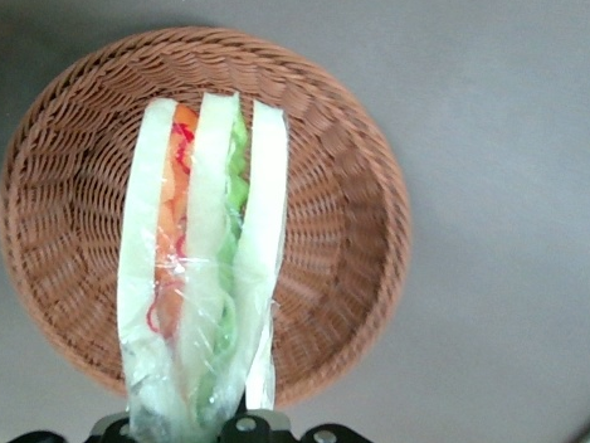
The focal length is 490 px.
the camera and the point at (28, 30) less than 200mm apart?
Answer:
no
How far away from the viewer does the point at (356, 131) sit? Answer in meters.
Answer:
0.315
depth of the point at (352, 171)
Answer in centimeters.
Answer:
35.0
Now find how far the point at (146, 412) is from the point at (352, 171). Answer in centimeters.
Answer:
26.2
